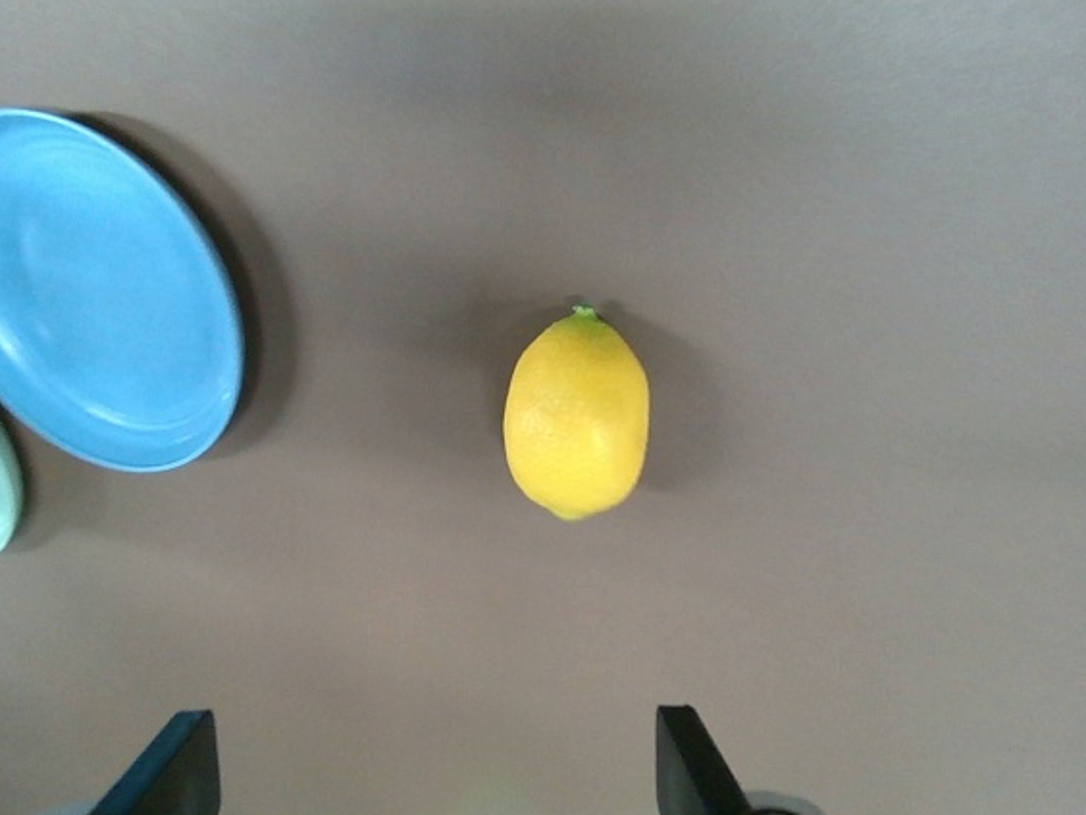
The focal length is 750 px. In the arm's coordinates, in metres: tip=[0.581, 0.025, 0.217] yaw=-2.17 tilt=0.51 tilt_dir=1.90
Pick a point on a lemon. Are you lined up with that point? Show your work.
Lemon: pixel (580, 390)
Where the gripper would land: (582, 408)
Error right in the picture ~ -0.003 m
Error up in the picture ~ 0.006 m
Picture right, in the arm's axes = (cos(yaw), sin(yaw)) = (cos(-2.17), sin(-2.17)) = (-0.564, -0.826)
Picture up, in the arm's axes = (-sin(yaw), cos(yaw)) = (0.826, -0.564)
Move = error right * picture right + error up * picture up = -0.003 * (-0.564, -0.826) + 0.006 * (0.826, -0.564) = (0.007, -0.001) m
Target = tip + move = (0.581, 0.025) + (0.007, -0.001) = (0.588, 0.024) m
Distance to move = sqrt(0.007**2 + (-0.001)**2) = 0.007 m
Lined up (within 0.02 m)? 0.007 < 0.02, so yes
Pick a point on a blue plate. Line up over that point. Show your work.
Blue plate: pixel (79, 284)
Where the gripper would land: (582, 408)
Error right in the picture ~ -0.292 m
Error up in the picture ~ 0.010 m
Picture right, in the arm's axes = (cos(yaw), sin(yaw)) = (cos(-2.17), sin(-2.17)) = (-0.564, -0.826)
Picture up, in the arm's axes = (-sin(yaw), cos(yaw)) = (0.826, -0.564)
Move = error right * picture right + error up * picture up = -0.292 * (-0.564, -0.826) + 0.010 * (0.826, -0.564) = (0.173, 0.236) m
Target = tip + move = (0.581, 0.025) + (0.173, 0.236) = (0.754, 0.261) m
Distance to move = sqrt(0.173**2 + 0.236**2) = 0.293 m
Lined up to begin with (within 0.02 m)? 0.293 >= 0.02, so no
